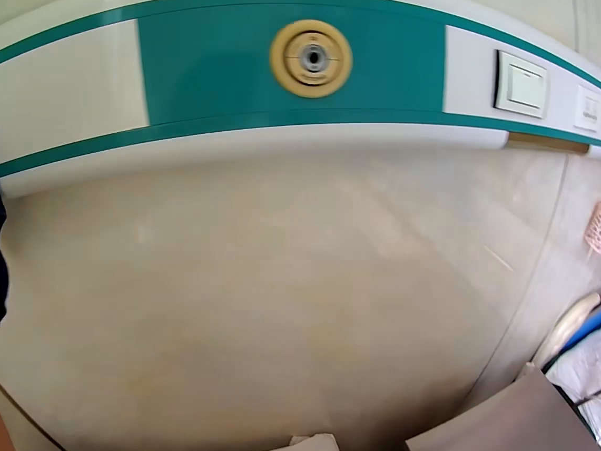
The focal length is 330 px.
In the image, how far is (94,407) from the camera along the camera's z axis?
0.452m

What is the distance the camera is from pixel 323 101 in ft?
0.904

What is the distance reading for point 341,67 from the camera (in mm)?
262

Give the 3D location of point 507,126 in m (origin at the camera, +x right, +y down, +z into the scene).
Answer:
(0.269, -0.129, 0.342)

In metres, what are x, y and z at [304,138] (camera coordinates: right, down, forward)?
(0.005, -0.089, 0.324)

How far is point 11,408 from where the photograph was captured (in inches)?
13.96

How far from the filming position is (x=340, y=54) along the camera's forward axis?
255 millimetres

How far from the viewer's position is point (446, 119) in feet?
1.056

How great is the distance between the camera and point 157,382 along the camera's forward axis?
0.462 metres

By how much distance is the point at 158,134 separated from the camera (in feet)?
0.823

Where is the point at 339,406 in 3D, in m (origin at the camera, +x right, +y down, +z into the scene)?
(0.092, 0.390, 0.623)

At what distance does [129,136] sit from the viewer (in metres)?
0.244
